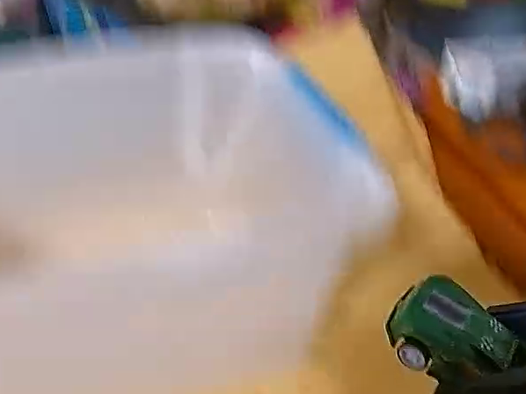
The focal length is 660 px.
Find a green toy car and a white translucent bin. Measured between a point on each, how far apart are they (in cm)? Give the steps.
Green toy car: pixel (441, 334), depth ≈ 20.7 cm
White translucent bin: pixel (26, 243), depth ≈ 41.6 cm
Offset across the image ≈ 22.7 cm
Depth offset = 41.6 − 20.7 = 20.9 cm
Straight-line distance = √(offset across the image² + depth offset²) = √(22.7² + 20.9²) = 30.9 cm
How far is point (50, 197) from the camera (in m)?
0.405
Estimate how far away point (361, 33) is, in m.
0.524
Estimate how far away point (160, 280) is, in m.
0.249
